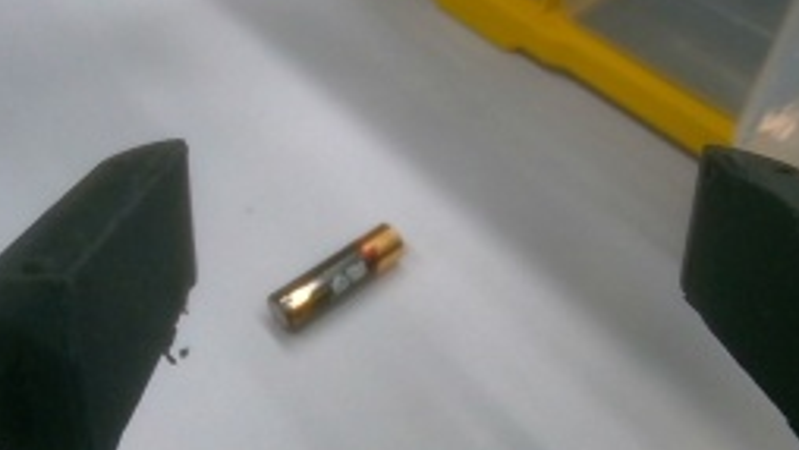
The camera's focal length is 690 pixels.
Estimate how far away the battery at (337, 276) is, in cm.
23.5
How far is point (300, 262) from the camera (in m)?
0.240
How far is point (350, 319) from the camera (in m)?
0.224
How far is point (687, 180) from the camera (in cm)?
27.5
